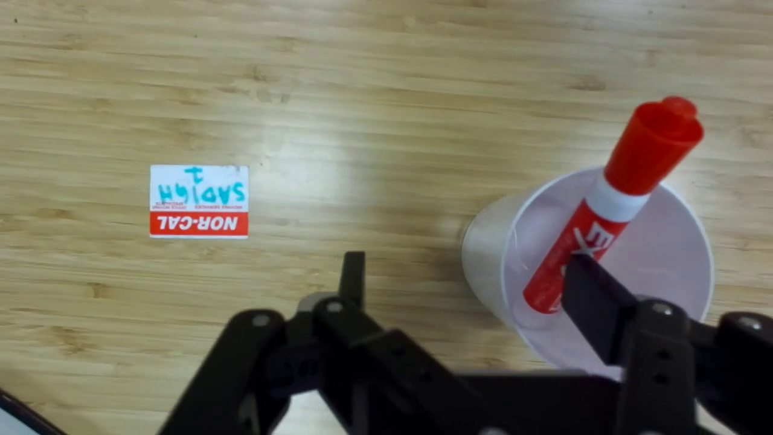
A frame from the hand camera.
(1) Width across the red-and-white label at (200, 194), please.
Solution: 50 millimetres
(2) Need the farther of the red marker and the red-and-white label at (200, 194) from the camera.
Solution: the red-and-white label
